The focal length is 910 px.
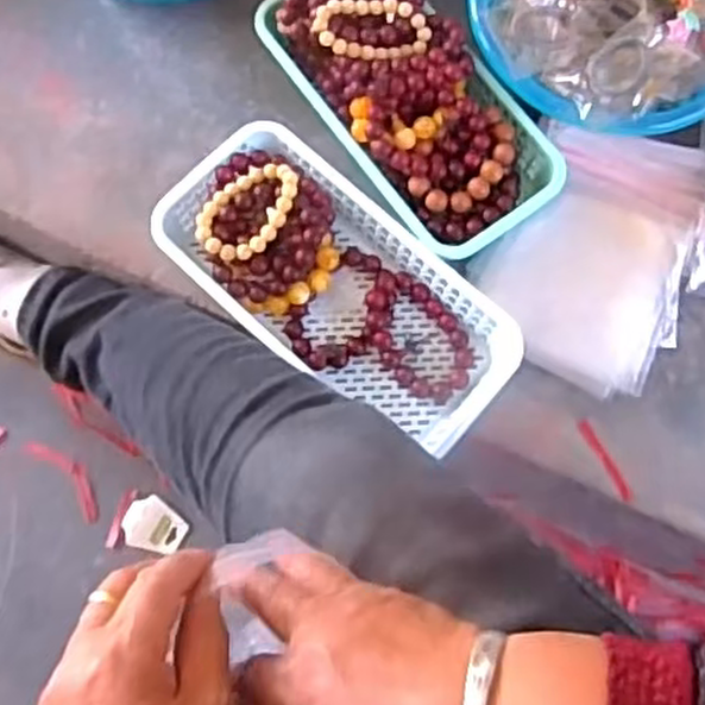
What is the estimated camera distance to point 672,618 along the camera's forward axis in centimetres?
83.8

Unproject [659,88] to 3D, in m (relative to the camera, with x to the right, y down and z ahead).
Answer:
(0.230, -0.198, 0.644)

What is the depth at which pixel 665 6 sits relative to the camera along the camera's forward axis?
657 millimetres

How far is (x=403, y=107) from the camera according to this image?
26.30 inches

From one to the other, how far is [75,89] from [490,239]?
36.4 cm

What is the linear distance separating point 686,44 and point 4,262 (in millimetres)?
581

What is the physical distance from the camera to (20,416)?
849 mm

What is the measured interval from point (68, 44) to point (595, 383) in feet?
1.67

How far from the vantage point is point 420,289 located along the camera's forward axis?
68.2 cm

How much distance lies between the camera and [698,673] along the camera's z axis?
1.176ft

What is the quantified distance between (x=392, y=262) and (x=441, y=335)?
0.214 ft

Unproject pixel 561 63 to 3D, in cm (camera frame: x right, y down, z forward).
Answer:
(16.4, -22.6, 67.1)

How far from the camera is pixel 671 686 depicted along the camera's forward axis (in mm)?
354

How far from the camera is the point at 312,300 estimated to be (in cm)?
66.8

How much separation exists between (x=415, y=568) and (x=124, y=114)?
444 mm

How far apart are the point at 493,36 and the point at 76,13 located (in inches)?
14.26

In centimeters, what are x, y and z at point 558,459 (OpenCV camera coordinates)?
(14.9, 7.0, 67.9)

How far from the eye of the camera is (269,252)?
25.80 inches
